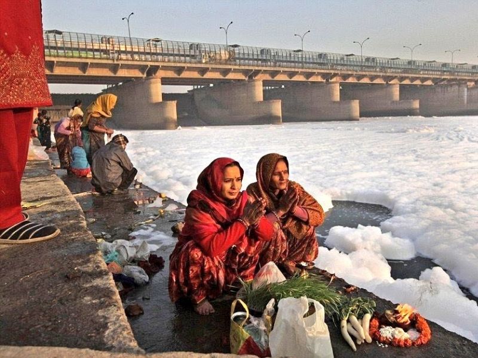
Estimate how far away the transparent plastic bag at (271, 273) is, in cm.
223.0
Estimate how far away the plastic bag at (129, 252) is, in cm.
322.9
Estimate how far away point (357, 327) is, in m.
2.051
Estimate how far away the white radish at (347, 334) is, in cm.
199.3
